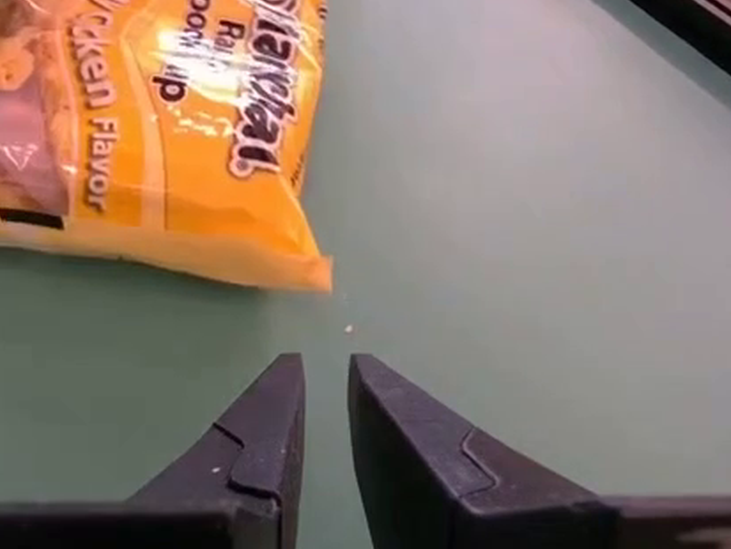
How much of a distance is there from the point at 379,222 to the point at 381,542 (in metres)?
0.110

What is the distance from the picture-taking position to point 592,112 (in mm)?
243

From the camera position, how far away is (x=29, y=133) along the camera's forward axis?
0.414ft

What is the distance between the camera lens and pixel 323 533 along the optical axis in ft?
0.393

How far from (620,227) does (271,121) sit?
125 millimetres

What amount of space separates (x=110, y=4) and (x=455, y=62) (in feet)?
0.459

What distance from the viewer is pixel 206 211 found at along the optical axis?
0.423 feet

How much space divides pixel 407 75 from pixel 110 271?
0.466 feet

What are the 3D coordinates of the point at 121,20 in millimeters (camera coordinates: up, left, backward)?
(69, 66, -149)

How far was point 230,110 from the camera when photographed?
14.3 centimetres

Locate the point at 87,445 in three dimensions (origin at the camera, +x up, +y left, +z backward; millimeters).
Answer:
(-37, 61, -117)

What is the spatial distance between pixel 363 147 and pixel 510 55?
0.097m

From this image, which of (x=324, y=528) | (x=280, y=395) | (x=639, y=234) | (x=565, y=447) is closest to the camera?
(x=280, y=395)

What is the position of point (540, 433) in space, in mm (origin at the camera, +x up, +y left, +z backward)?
(-40, -43, -149)

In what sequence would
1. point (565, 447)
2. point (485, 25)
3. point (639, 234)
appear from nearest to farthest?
1. point (565, 447)
2. point (639, 234)
3. point (485, 25)

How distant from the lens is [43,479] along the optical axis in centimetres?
11.0

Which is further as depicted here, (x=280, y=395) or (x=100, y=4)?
(x=100, y=4)

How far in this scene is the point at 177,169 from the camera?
0.130m

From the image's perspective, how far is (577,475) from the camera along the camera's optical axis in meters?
0.145

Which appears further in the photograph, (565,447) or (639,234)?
(639,234)

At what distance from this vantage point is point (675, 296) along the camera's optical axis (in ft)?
0.627

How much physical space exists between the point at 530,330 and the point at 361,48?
13.3 centimetres

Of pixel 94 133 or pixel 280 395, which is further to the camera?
pixel 94 133
